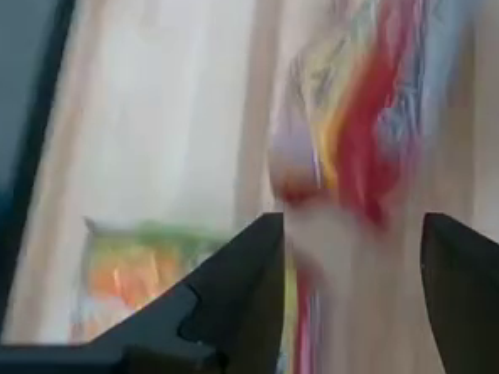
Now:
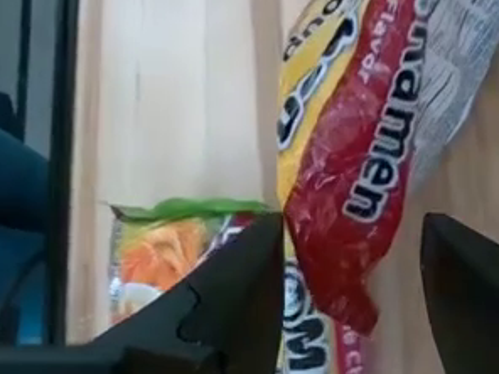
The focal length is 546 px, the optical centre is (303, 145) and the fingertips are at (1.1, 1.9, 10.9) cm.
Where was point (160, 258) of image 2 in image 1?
[133, 274]
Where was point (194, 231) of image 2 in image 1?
[168, 252]
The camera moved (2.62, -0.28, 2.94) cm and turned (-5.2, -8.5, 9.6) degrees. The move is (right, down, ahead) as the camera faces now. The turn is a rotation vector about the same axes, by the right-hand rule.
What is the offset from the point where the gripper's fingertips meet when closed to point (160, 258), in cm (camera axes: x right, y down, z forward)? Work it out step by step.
Match in image 1: (133, 274)
Lens distortion: small
Corrected for the turn = (133, 274) rotated by (5.2, 8.5, -9.6) degrees = (239, 238)
Shift in x = 239 − 160 = 79 px
Pixels from centre = 239 − 303 = -64 px
Depth = (focal length × move right − pixels from centre × move ahead) / shift = (546 × 2.62 − (-64) × 2.94) / 79 = (1430.52 − (-188.16)) / 79 = 1618.68 / 79 = 20.5 cm
Right of the camera = (x − centre x) × depth / focal length = (160 − 303) × 20.5 / 546 = -5.4 cm
Down from the camera = (y − centre y) × depth / focal length = (258 − 145) × 20.5 / 546 = 4.2 cm
From the fingertips = (right, down, depth) − fingertips = (-5.4, 4.2, 20.5) − (1.1, 1.9, 10.9) = (-6.5, 2.3, 9.6) cm
Would closing now pinch that exact spot? no
